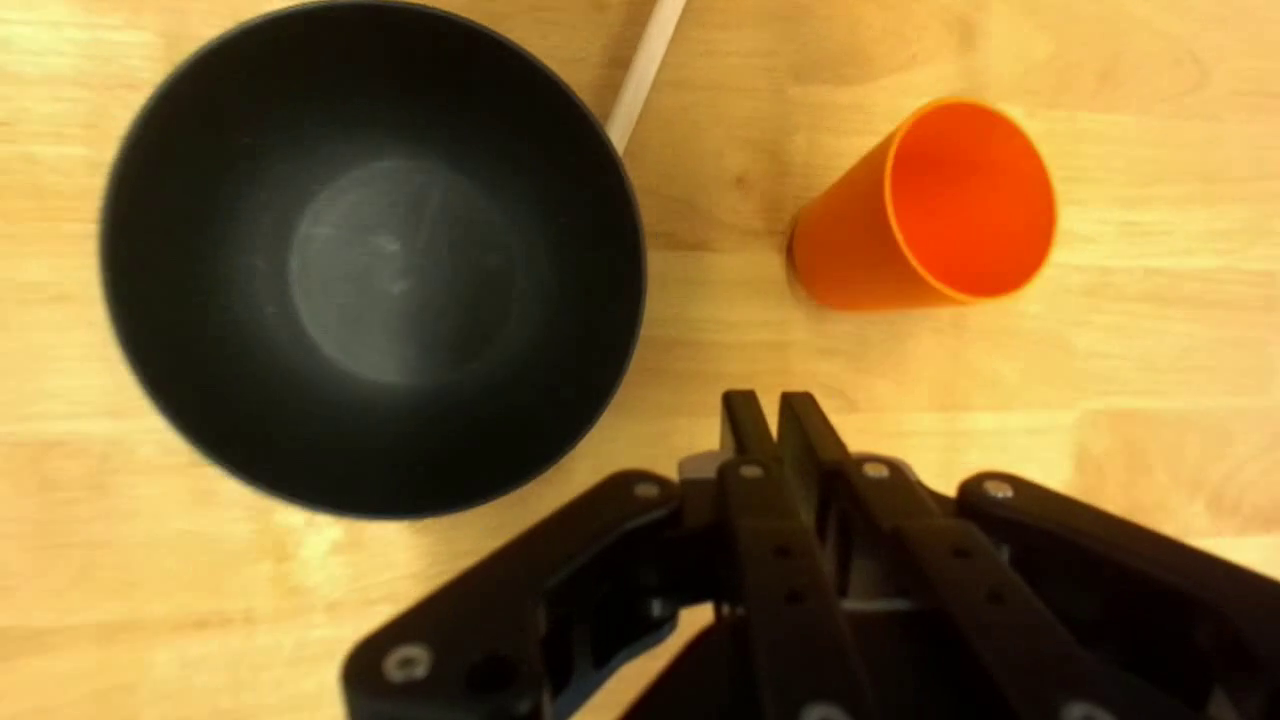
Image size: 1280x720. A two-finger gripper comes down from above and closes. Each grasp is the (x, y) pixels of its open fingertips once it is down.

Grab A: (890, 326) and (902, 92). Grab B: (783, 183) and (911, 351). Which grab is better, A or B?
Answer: A

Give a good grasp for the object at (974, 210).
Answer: [[915, 86], [937, 329]]

